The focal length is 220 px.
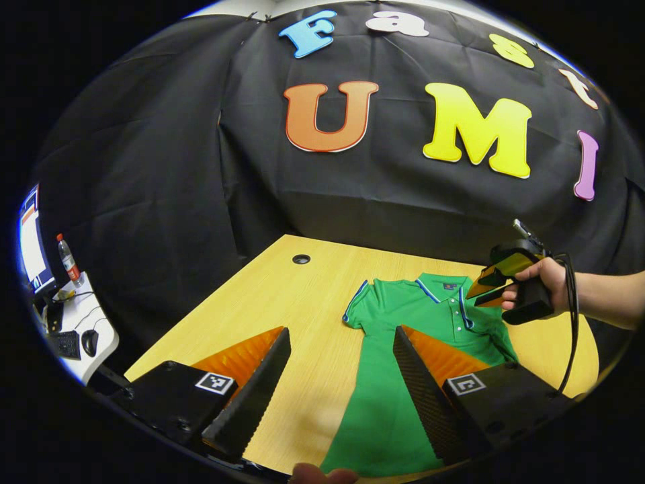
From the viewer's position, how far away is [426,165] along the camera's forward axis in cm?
50.7

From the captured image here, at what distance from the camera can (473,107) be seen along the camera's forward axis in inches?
14.56

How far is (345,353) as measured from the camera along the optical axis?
30.8 centimetres

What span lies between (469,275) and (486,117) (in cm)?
53.5

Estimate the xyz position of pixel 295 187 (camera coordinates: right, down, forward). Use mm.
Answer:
(-90, -203, 683)

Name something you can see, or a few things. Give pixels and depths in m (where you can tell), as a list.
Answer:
- black cable [574, 324]
- side desk [77, 322]
- wooden table [269, 296]: 0.463 m
- green polo shirt [390, 390]: 0.229 m

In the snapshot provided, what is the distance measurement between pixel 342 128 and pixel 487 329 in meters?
0.694

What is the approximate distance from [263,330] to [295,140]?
0.610 metres

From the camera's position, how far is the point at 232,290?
477 millimetres

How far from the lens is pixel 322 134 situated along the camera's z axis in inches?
22.91

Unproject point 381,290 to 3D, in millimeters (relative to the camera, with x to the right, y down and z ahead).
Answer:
(138, 130, 478)

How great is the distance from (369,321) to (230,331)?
0.273 m

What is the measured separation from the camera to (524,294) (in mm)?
200

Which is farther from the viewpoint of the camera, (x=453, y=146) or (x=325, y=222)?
(x=325, y=222)

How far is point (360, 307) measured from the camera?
0.428m

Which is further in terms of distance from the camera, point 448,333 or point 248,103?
point 248,103

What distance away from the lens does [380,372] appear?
0.265 metres

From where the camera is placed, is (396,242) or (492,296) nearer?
(492,296)
